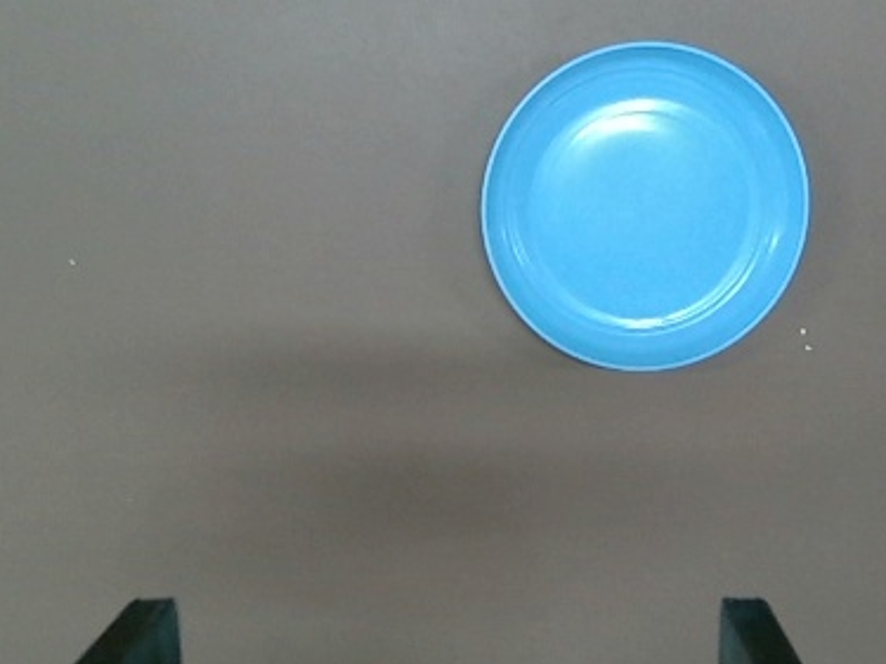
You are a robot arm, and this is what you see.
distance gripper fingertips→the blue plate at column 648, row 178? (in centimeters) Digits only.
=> 42.6
